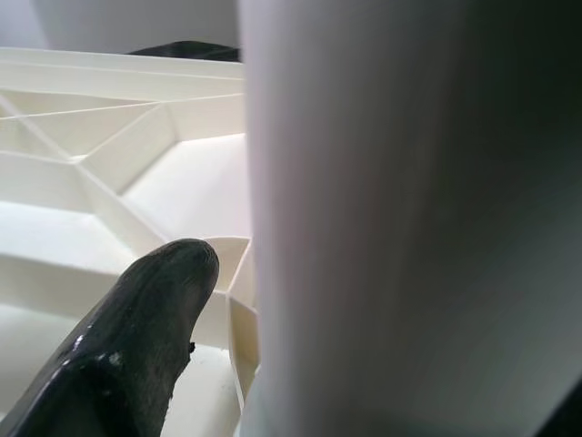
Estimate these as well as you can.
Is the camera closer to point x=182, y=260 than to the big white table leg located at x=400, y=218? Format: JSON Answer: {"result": false}
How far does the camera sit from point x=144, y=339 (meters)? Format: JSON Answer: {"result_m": 0.061}
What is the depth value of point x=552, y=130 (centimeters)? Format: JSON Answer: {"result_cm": 5.0}
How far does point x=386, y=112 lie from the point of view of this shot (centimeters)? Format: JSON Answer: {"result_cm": 5.2}
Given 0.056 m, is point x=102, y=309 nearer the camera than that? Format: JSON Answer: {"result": false}
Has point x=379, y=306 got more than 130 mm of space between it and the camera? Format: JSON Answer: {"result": false}
